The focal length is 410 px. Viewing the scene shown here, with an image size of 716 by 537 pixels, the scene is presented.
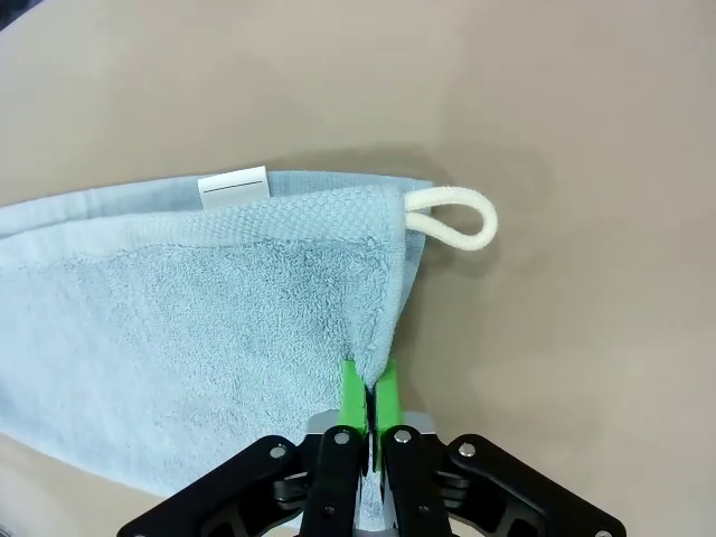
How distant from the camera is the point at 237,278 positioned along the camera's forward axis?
0.147 m

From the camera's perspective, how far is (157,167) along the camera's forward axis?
0.161m

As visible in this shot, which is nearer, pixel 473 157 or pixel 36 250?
pixel 473 157

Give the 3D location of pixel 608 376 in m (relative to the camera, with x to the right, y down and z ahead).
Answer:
(0.110, 0.043, 0.152)

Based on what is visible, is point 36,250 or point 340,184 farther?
point 36,250

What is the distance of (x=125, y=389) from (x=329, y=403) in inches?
4.45

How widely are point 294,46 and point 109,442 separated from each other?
9.19 inches

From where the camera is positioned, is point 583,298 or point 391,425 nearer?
point 391,425

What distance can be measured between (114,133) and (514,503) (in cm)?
21.1

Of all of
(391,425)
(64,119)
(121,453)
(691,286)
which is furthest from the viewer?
(121,453)

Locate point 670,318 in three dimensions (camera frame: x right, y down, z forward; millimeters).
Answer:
(136, 18, 140)

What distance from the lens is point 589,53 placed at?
120 mm

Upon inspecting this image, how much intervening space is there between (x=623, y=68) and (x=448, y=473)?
0.155m

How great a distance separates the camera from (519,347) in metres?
0.156

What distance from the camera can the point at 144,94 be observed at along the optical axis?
15.3cm

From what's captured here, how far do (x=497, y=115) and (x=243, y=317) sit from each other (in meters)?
0.121

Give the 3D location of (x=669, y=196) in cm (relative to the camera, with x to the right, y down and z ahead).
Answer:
(12.6, -3.3, 12.8)

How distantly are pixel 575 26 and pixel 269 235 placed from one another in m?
0.141

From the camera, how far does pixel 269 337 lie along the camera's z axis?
151mm

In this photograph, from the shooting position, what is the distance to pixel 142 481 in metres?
0.197

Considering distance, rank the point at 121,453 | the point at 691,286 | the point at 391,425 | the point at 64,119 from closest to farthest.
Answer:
the point at 391,425 → the point at 691,286 → the point at 64,119 → the point at 121,453

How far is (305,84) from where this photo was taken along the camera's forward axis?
0.142 metres

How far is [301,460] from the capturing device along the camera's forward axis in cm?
9.8
